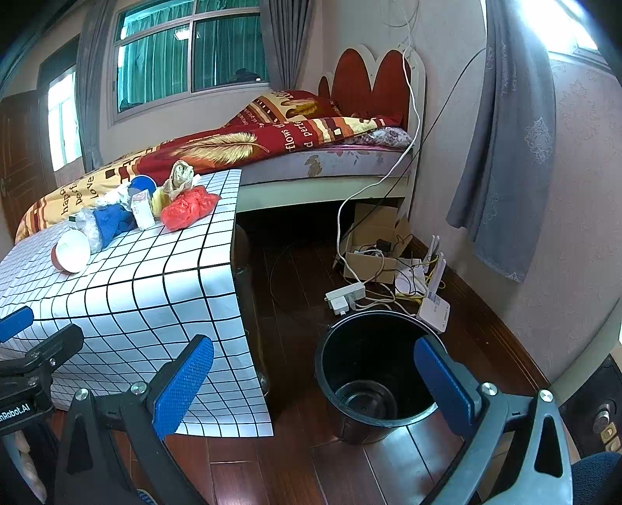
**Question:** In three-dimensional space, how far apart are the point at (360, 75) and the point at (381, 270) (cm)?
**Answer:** Close to 114.1 cm.

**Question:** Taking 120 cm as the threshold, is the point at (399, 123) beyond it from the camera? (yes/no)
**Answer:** no

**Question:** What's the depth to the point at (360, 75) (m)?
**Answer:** Close to 1.031 m.

